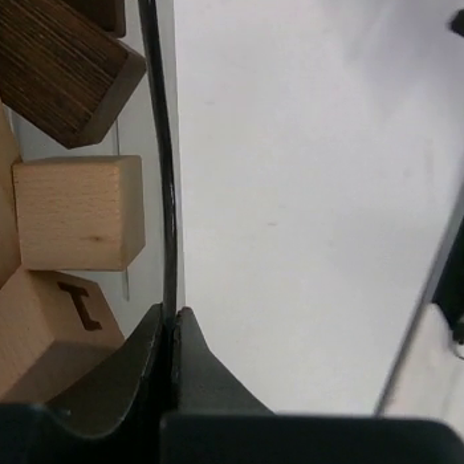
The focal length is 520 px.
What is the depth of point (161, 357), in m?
0.111
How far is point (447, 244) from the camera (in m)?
0.516
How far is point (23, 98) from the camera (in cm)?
14.2
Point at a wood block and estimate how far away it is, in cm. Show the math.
Pixel: (78, 211)
Edge pixels: (77, 156), (81, 269)
Apparent size = √((81 − 77)² + (269 − 156)²) = 113 px
Real size ≈ 3.0 cm
Distance = focal length × real size / apparent size = 520 × 3.0 / 113 = 13.8 cm
